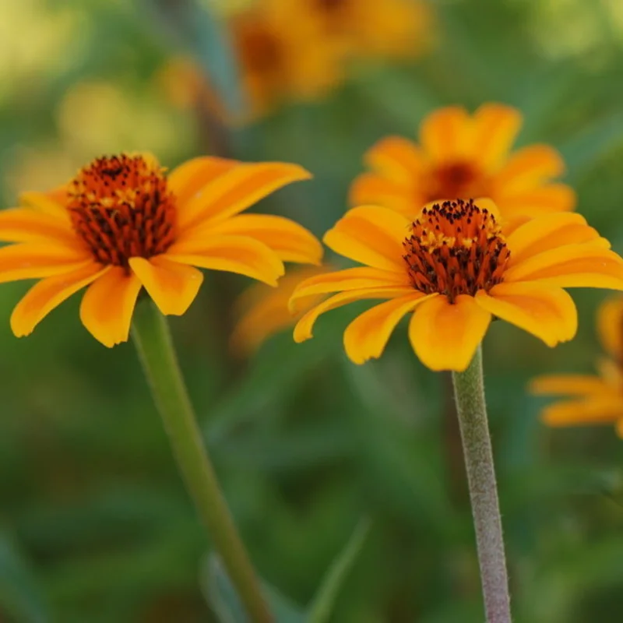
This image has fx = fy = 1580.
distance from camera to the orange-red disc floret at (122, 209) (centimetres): 19.5
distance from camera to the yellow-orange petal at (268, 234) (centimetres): 19.4
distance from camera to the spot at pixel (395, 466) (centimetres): 24.9
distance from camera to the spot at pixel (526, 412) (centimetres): 25.1
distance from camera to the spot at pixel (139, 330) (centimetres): 18.7
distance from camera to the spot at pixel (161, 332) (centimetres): 18.8
